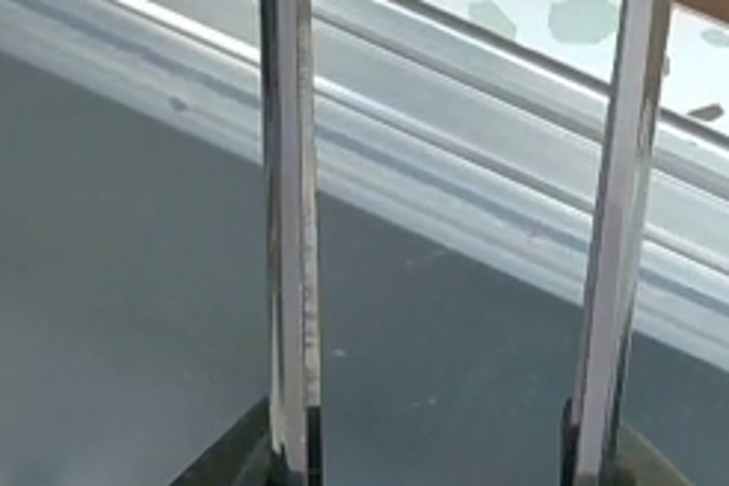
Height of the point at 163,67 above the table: 0.0 inches.
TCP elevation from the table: 6.6 inches.
